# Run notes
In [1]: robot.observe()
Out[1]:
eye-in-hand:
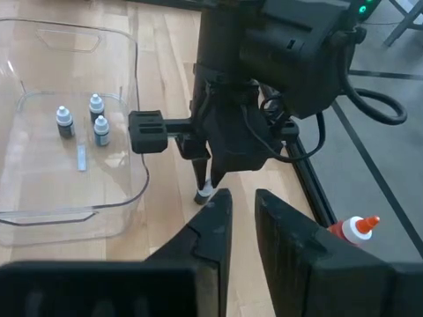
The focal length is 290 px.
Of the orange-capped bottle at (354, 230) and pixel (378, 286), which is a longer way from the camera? orange-capped bottle at (354, 230)
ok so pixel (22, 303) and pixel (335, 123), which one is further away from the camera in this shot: pixel (335, 123)
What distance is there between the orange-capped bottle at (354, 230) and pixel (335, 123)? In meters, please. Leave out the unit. 1.792
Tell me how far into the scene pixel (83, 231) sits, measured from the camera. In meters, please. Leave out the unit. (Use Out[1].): 0.327
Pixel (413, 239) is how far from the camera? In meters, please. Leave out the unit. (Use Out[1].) 1.586
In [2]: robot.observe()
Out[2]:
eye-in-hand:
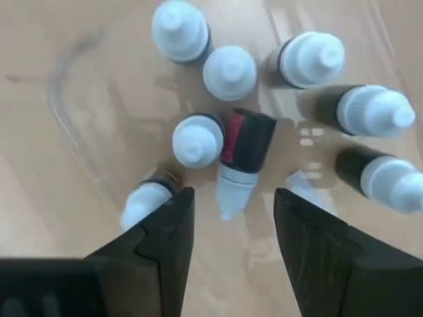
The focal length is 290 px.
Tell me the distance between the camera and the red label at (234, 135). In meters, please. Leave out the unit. 0.111
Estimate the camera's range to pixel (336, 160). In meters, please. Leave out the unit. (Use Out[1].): 1.745
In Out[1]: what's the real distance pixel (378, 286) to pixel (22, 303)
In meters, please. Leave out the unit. 0.048
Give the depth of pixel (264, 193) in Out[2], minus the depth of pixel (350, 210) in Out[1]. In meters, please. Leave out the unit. -1.425
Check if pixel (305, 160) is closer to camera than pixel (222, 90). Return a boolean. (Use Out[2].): False
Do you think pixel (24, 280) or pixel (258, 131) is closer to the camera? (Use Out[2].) pixel (24, 280)
